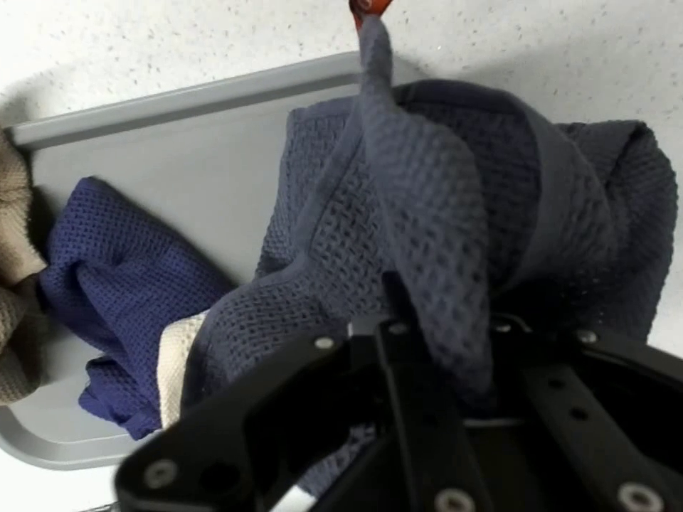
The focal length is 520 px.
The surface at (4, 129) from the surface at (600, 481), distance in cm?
35.6 centimeters
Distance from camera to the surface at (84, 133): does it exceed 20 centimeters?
yes
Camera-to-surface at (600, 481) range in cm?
7.5 centimeters
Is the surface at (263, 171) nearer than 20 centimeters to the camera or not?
no
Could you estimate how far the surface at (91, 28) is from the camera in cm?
30.0 centimeters
